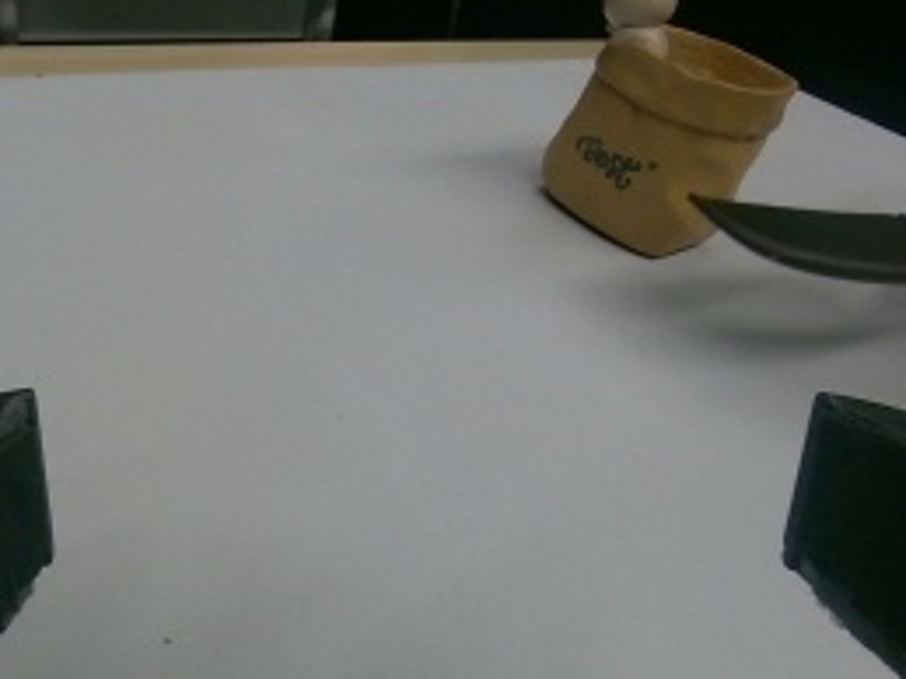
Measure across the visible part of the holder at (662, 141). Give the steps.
True size ≈ 10.1 cm
Edge pixels: (583, 223), (700, 36)
Apparent size = sqrt((700 - 583)^2 + (223 - 36)^2) = 221 px
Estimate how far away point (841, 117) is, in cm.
58.0
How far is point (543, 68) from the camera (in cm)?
53.0
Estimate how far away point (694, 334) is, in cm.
29.4
